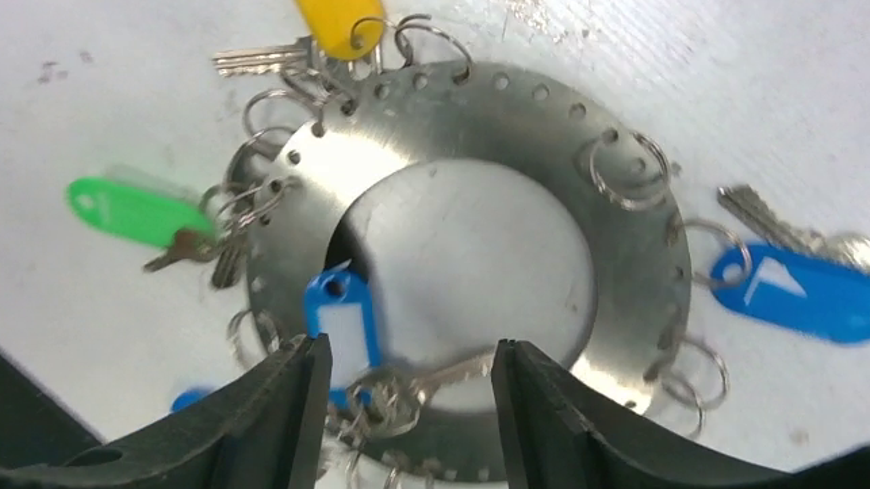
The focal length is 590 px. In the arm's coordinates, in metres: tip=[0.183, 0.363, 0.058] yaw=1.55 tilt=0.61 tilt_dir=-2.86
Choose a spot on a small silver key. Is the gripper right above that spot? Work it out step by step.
Small silver key: at (192, 247)
Spot straight below the gripper: (439, 292)
Error right in the image ≈ -0.082 m
Error up in the image ≈ 0.012 m
Image right, in the arm's axes = (cos(yaw), sin(yaw)) = (cos(1.55), sin(1.55)) = (0.021, 1.000)
Image up, in the arm's axes = (-sin(yaw), cos(yaw)) = (-1.000, 0.021)
Move = error right * image right + error up * image up = -0.082 * (0.021, 1.000) + 0.012 * (-1.000, 0.021) = (-0.014, -0.082) m
Goal = tip + move = (0.183, 0.363) + (-0.014, -0.082) = (0.169, 0.281) m
Length of the move = sqrt((-0.014)^2 + (-0.082)^2) = 0.083 m
Lined up (within 0.02 m)? 0.083 >= 0.02, so no
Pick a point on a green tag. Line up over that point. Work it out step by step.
Green tag: at (133, 213)
Spot straight below the gripper: (439, 292)
Error right in the image ≈ -0.100 m
Error up in the image ≈ 0.024 m
Image right, in the arm's axes = (cos(yaw), sin(yaw)) = (cos(1.55), sin(1.55)) = (0.021, 1.000)
Image up, in the arm's axes = (-sin(yaw), cos(yaw)) = (-1.000, 0.021)
Move = error right * image right + error up * image up = -0.100 * (0.021, 1.000) + 0.024 * (-1.000, 0.021) = (-0.026, -0.099) m
Goal = tip + move = (0.183, 0.363) + (-0.026, -0.099) = (0.157, 0.264) m
Length of the move = sqrt((-0.026)^2 + (-0.099)^2) = 0.102 m
Lined up before moving (within 0.02 m)? 0.102 >= 0.02, so no
